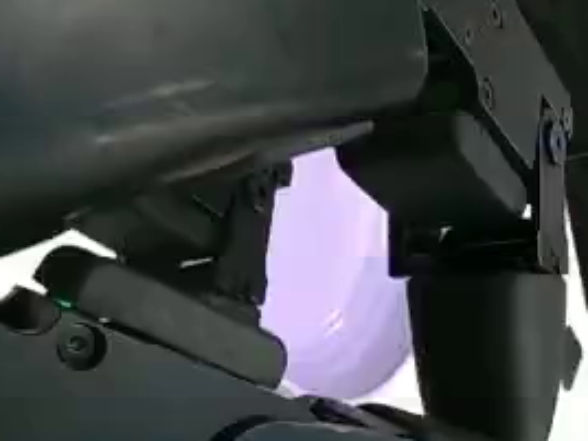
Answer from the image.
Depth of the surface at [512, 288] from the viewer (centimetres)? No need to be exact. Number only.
13

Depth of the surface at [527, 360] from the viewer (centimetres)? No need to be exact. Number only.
13

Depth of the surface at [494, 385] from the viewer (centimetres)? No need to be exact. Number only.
13

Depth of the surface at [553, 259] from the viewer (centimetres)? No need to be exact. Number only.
13

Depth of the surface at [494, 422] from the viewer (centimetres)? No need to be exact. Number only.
13

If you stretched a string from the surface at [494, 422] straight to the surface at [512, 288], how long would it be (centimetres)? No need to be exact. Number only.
2

